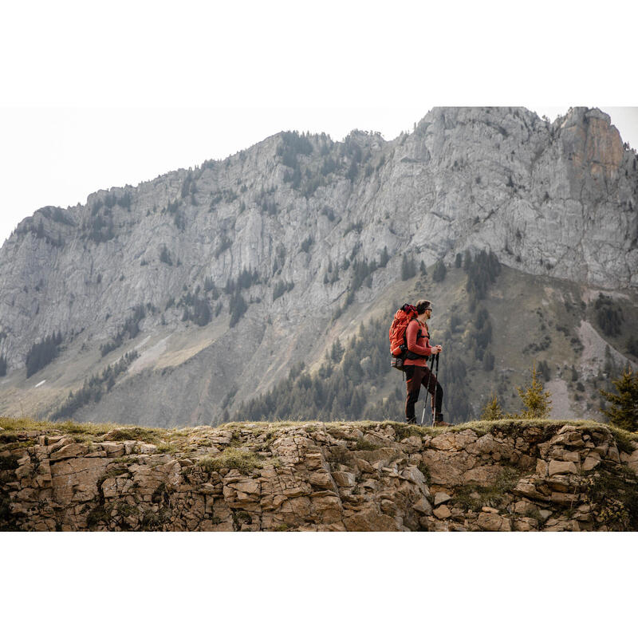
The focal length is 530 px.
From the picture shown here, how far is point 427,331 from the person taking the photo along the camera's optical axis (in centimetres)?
1380

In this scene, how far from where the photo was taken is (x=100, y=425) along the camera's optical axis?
13.2m

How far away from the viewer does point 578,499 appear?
11102 mm

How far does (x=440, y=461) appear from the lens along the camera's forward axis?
12500 mm

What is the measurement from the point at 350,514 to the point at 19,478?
6.86m

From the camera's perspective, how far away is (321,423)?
1327 cm

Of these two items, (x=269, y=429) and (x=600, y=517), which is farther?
(x=269, y=429)

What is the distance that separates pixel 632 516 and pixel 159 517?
9.57m

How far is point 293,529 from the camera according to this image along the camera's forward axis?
10.6 meters

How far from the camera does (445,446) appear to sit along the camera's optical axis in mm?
12695

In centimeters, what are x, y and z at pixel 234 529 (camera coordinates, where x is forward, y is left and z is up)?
(1064, 169, -422)

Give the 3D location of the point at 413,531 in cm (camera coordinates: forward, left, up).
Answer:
(1098, -196, -440)

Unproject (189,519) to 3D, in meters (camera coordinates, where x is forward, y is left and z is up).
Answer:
(10.72, 2.62, -4.06)

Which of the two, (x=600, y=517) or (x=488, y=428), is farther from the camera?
(x=488, y=428)

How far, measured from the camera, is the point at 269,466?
11391 millimetres

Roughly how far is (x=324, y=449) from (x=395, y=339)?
11.6ft

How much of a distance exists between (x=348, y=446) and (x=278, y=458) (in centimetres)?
179

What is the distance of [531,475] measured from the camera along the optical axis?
11.8 meters

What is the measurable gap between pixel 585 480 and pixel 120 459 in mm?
9914

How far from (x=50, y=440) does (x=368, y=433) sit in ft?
23.7
